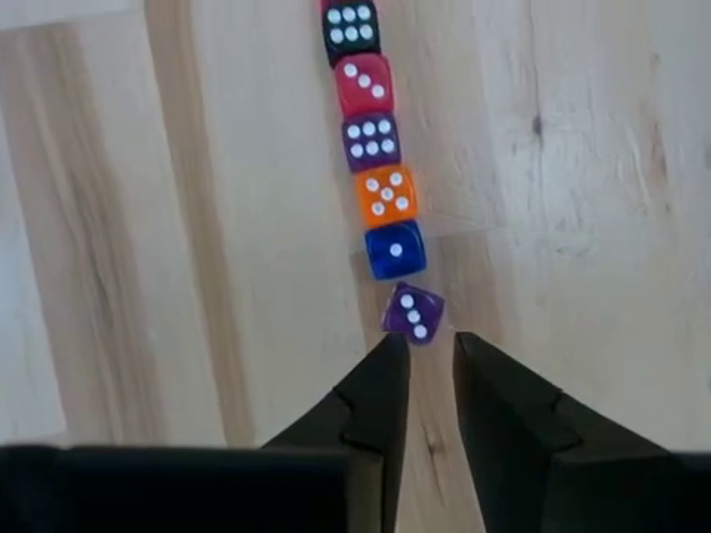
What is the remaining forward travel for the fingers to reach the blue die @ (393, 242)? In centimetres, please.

approx. 2 centimetres

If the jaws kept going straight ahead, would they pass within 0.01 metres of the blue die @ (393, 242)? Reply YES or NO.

NO

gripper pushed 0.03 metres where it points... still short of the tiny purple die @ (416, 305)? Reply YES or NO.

NO

